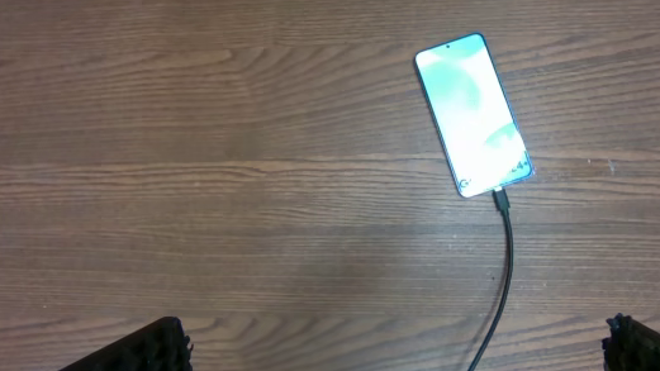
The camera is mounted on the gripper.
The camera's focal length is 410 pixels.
[request] Please find the distance between the phone and the gripper's fingertips.
[reply] About 13.5 inches from the phone.
